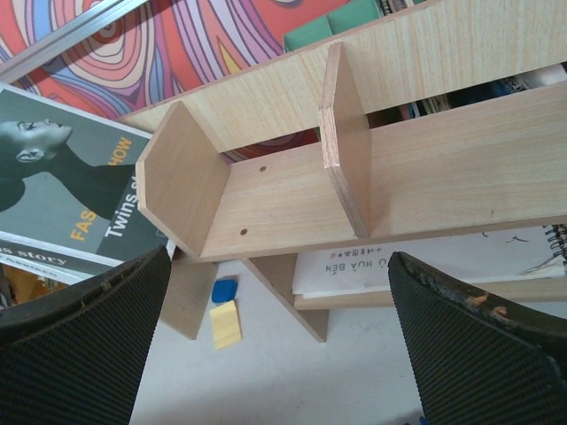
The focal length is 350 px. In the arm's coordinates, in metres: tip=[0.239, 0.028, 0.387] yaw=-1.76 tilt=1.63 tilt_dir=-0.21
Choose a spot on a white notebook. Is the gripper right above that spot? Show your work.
White notebook: at (516, 254)
Going straight down, the gripper lands at: (364, 365)
Offset right in the image: about 0.144 m
Offset up in the image: about 0.121 m
Image right, in the arm's axes = (cos(yaw), sin(yaw)) = (cos(-1.76), sin(-1.76)) = (-0.188, -0.982)
Image up, in the arm's axes = (-sin(yaw), cos(yaw)) = (0.982, -0.188)
Move = offset right * image right + offset up * image up = 0.144 * (-0.188, -0.982) + 0.121 * (0.982, -0.188) = (0.092, -0.164) m
Target = tip + move = (0.239, 0.028) + (0.092, -0.164) = (0.331, -0.136) m
Distance to move = sqrt(0.092^2 + (-0.164)^2) = 0.188 m
Lined up (within 0.02 m)? 0.188 >= 0.02, so no
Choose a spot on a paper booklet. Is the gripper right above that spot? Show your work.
Paper booklet: at (72, 219)
Going straight down, the gripper lands at: (364, 365)
Offset right in the image: about -0.239 m
Offset up in the image: about 0.138 m
Image right, in the arm's axes = (cos(yaw), sin(yaw)) = (cos(-1.76), sin(-1.76)) = (-0.188, -0.982)
Image up, in the arm's axes = (-sin(yaw), cos(yaw)) = (0.982, -0.188)
Move = offset right * image right + offset up * image up = -0.239 * (-0.188, -0.982) + 0.138 * (0.982, -0.188) = (0.180, 0.209) m
Target = tip + move = (0.239, 0.028) + (0.180, 0.209) = (0.419, 0.237) m
Distance to move = sqrt(0.180^2 + 0.209^2) = 0.276 m
Lined up (within 0.02 m)? 0.276 >= 0.02, so no
